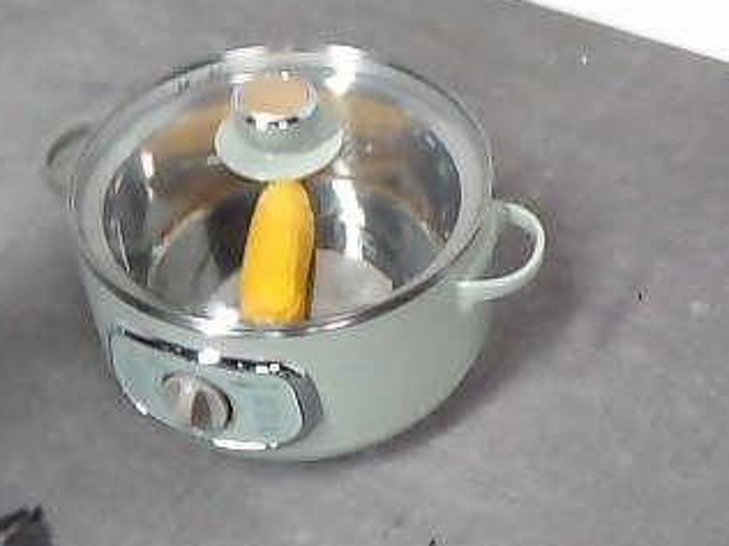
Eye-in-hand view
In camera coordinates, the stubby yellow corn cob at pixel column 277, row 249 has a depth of 0.622 m.
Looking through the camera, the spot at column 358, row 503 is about 0.604 m away.
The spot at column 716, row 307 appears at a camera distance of 0.691 m.
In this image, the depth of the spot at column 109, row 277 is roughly 0.550 m.
